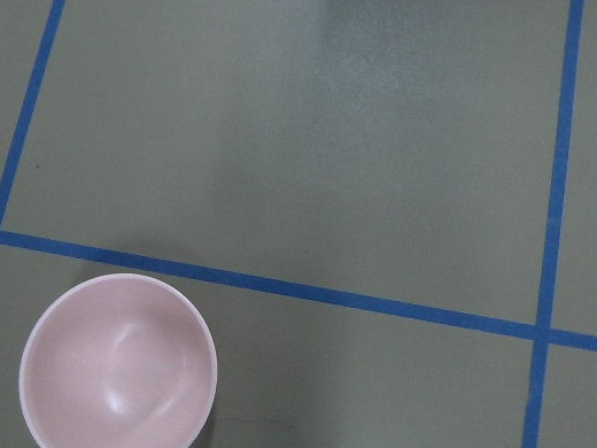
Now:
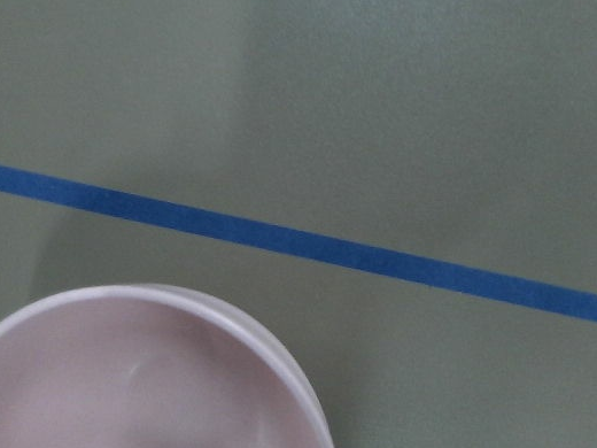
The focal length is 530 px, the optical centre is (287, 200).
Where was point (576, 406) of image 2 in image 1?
[309, 335]
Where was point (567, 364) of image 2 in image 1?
[303, 312]
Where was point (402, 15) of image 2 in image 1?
[212, 136]
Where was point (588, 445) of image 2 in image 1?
[317, 357]
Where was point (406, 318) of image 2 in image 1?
[218, 290]
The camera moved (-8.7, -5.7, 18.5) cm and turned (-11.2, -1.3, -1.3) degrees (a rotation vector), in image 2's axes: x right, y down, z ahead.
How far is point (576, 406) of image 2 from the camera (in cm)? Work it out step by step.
In image 1: (309, 335)
Lens distortion: small
Corrected for the turn = (309, 335) rotated by (11.2, 1.3, 1.3) degrees = (318, 229)
Disparity in x = 318 - 576 = -258 px
Pixels from centre = 318 - 287 = 31 px
Depth = (focal length * move right - pixels from centre * move ahead) / disparity = (530 * (-8.7) - 31 * 18.5) / (-258) = (-4611 - 573.5) / (-258) = -5184.5 / (-258) = 20.1 cm
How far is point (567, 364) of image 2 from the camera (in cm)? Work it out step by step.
In image 1: (303, 312)
Lens distortion: small
Corrected for the turn = (303, 312) rotated by (11.2, 1.3, 1.3) degrees = (313, 207)
Disparity in x = 313 - 567 = -254 px
Pixels from centre = 313 - 287 = 26 px
Depth = (focal length * move right - pixels from centre * move ahead) / disparity = (530 * (-8.7) - 26 * 18.5) / (-254) = (-4611 - 481) / (-254) = -5092 / (-254) = 20.0 cm
